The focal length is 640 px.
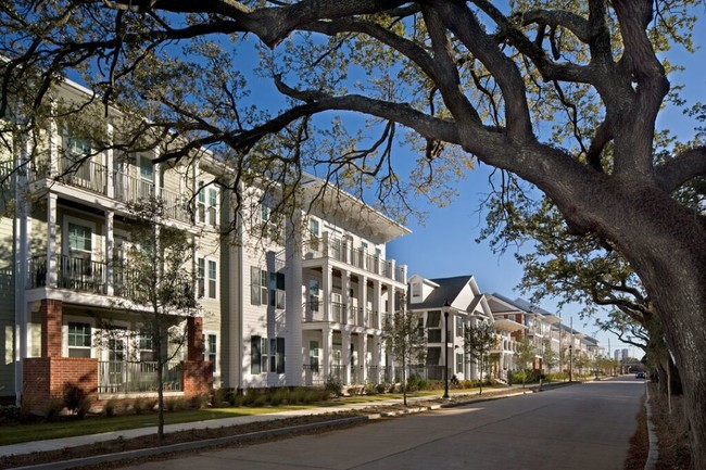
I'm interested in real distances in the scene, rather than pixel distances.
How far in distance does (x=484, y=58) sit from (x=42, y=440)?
12.6m

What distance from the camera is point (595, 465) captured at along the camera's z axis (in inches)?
492

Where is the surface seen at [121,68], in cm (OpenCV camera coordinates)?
(-496, -355, 1375)

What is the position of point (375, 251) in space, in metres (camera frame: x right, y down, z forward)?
(1.46, 1.07, 42.06)

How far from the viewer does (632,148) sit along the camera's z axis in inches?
259

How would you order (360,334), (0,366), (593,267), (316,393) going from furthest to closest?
(360,334), (316,393), (593,267), (0,366)

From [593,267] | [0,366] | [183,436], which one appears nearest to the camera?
[183,436]

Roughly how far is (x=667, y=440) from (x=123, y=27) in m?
14.2

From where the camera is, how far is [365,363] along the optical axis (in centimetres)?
3747

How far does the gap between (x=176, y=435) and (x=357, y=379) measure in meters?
23.2

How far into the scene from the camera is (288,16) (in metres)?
8.13

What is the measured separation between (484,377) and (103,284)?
4549 cm

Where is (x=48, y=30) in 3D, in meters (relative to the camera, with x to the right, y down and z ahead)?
(-4.82, -3.23, 10.17)

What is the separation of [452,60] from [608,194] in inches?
126

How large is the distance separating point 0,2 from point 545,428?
17488 mm

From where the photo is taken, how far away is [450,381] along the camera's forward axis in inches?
1987

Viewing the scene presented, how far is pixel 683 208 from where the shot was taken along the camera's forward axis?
5844 mm

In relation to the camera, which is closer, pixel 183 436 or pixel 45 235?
pixel 183 436

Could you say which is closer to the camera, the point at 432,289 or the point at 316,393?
the point at 316,393

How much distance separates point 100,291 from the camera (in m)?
21.4

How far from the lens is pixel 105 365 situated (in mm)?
21672

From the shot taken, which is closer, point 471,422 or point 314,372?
point 471,422

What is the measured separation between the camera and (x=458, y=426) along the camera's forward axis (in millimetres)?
19438
